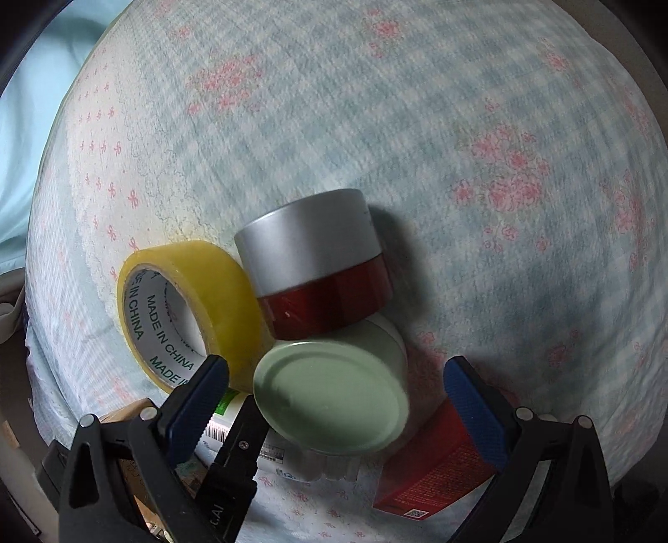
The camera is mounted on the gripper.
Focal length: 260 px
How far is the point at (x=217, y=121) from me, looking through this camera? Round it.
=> I'd estimate 11 centimeters.
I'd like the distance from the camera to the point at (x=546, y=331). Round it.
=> 10 centimeters.
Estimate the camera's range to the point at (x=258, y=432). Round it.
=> I'd say 12 centimeters.
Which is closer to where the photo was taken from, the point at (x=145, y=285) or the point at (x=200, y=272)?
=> The point at (x=200, y=272) is the nearer one.
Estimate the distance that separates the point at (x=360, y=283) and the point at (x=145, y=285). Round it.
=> ~14 centimeters
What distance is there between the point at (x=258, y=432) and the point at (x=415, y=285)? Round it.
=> That's roughly 11 centimeters.
